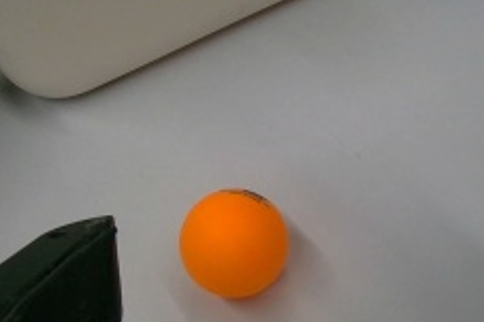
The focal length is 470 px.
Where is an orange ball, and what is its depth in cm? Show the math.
Pixel: (233, 235)
Edge pixels: (180, 244), (288, 244)
Apparent size = 288 - 180 = 108 px
True size: about 3.9 cm
Depth = focal length * true size / apparent size = 470 * 3.9 / 108 = 17.0 cm
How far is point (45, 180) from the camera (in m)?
0.227
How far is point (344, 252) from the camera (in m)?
0.192
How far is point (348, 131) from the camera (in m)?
0.234
